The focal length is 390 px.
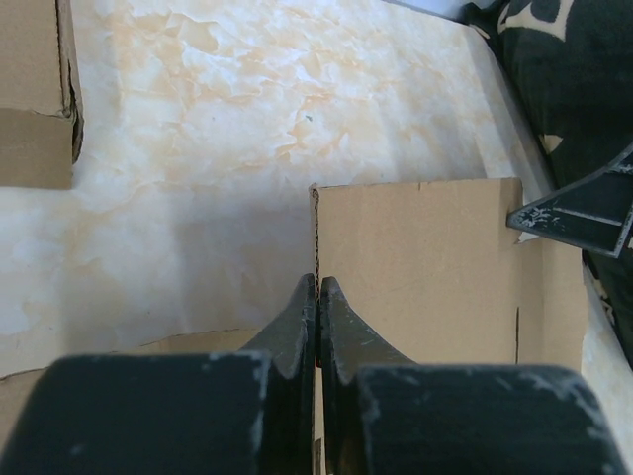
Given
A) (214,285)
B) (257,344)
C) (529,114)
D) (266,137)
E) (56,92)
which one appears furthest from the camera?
(529,114)

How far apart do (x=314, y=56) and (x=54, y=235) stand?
0.818 feet

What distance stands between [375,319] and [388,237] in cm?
4.7

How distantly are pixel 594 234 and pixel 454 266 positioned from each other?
0.115 m

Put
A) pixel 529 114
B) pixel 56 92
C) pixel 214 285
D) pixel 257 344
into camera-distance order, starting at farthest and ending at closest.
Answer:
pixel 529 114, pixel 214 285, pixel 56 92, pixel 257 344

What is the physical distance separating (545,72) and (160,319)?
1.646ft

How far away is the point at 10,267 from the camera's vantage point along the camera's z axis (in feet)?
0.626

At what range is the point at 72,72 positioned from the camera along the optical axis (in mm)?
167

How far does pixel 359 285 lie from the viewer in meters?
0.206

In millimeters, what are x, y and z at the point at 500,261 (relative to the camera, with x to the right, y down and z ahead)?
(149, 20, 319)

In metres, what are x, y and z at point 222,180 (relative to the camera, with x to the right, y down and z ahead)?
(-0.068, -0.039, 0.265)

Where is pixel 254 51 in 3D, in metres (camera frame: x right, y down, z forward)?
(-0.053, -0.148, 0.305)

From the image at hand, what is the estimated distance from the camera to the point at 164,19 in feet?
0.881

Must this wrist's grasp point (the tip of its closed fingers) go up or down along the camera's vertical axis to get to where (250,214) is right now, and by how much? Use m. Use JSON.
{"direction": "up", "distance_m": 0.036}

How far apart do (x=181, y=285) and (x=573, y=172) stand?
1.572ft

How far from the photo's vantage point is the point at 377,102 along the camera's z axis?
1.225 feet

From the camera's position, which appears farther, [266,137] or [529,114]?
[529,114]

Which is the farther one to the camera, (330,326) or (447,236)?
(447,236)

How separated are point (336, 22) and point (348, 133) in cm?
11.7

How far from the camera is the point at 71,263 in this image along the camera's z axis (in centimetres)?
20.6

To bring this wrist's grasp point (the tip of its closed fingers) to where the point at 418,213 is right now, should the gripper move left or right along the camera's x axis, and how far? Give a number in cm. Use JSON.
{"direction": "right", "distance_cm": 5.9}

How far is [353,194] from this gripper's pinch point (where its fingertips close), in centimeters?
6.5

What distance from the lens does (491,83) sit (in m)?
0.510

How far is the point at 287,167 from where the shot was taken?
0.297m

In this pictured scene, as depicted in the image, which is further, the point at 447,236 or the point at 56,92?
the point at 447,236

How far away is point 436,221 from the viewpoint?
0.821ft

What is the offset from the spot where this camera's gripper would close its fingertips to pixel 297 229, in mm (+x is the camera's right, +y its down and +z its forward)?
(-19, -26, 140)
